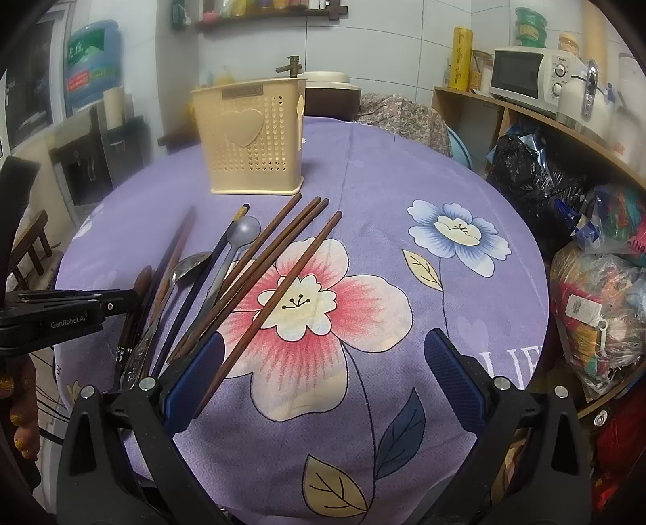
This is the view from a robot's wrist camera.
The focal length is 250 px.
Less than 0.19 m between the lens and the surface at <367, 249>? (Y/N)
N.
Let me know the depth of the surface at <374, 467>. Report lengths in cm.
Approximately 10.0 cm.
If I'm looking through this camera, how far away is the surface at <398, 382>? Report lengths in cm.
Roughly 14.2 cm from the viewpoint.
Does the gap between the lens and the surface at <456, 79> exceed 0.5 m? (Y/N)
Y.
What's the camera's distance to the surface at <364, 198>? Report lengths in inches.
12.5 in.
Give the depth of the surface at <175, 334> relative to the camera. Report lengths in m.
Depth: 0.160 m.
